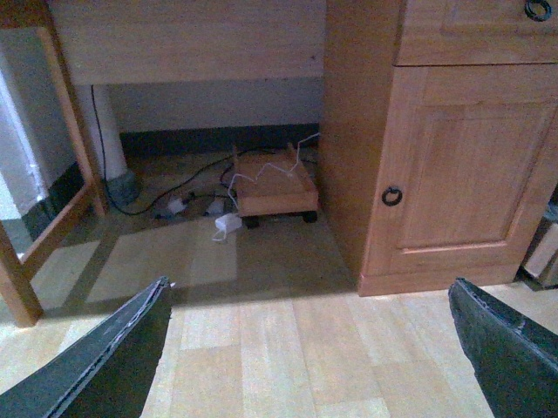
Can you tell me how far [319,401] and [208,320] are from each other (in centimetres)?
30.9

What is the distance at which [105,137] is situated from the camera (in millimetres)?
1125

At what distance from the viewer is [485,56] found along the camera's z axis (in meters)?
0.602

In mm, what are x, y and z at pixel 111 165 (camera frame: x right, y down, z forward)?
(-574, -162, 1180)

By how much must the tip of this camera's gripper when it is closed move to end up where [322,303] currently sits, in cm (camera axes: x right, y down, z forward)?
(9.7, 19.9, 74.8)

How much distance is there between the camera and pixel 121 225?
3.755 feet

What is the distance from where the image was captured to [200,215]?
1.187m

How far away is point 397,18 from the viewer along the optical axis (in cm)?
57.6

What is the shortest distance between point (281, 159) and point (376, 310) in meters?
0.776

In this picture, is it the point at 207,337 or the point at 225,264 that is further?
the point at 225,264

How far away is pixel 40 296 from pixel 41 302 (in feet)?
0.088

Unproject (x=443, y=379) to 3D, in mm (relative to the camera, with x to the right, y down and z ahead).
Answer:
(323, 328, 678)

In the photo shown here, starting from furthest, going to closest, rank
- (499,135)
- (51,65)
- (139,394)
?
(51,65) > (499,135) > (139,394)

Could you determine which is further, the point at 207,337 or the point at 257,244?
the point at 257,244

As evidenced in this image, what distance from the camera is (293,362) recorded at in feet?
2.330

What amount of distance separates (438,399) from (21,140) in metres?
1.139

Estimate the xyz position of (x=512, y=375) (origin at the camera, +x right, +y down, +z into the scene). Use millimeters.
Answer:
(52, 37, 77)

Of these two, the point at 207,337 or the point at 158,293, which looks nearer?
the point at 158,293

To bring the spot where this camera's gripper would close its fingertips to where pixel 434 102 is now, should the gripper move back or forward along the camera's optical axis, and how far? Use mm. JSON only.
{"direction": "forward", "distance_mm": 540}

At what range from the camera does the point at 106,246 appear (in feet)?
3.430

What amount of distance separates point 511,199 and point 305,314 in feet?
1.763

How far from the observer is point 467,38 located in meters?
0.587

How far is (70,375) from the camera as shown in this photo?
6.4cm

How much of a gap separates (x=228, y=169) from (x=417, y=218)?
0.913 meters

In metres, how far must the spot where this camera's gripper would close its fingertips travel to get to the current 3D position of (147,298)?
0.043

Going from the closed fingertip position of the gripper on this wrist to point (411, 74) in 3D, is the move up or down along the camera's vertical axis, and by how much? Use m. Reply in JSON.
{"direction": "up", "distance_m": 0.268}

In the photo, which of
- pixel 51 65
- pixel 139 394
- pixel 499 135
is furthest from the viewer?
pixel 51 65
